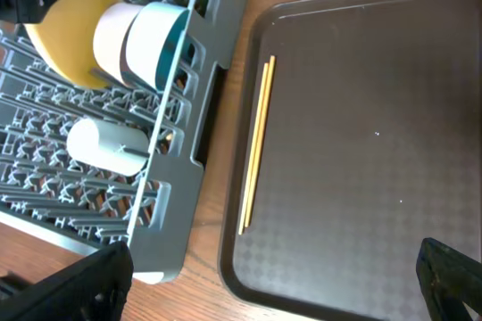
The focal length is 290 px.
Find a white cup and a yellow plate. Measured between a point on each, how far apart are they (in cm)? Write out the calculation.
White cup: at (99, 139), depth ≈ 36.7 cm
Yellow plate: at (62, 36), depth ≈ 36.3 cm
Offset across the image ≈ 13.9 cm
Depth offset = 36.7 - 36.3 = 0.4 cm
Total distance = sqrt(offset across the image^2 + depth offset^2) = sqrt(13.9^2 + 0.4^2) = 13.9 cm
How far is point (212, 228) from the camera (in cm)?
40.0
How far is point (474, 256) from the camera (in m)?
0.286
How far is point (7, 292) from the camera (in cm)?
50.2
